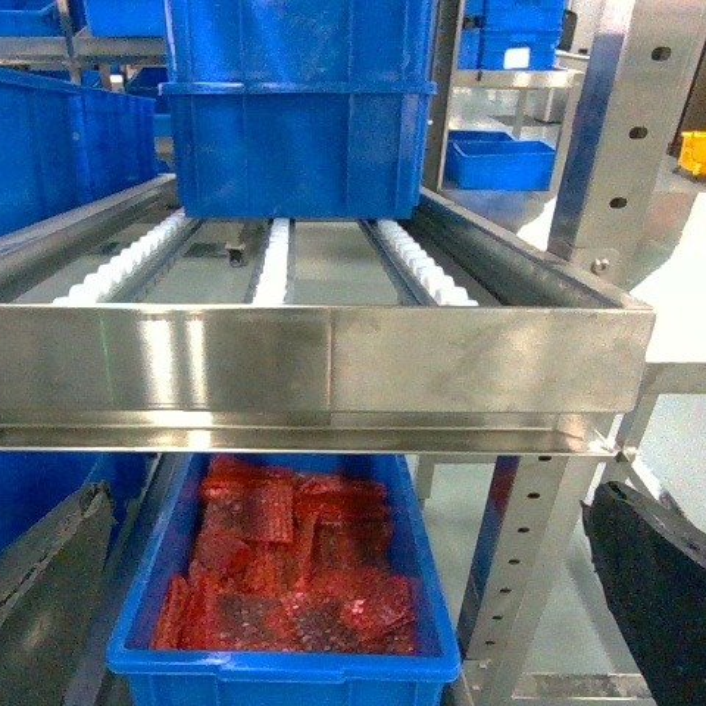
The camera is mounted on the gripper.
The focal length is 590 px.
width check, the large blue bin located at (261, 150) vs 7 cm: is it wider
Yes
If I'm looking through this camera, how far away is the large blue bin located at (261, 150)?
77.6 cm
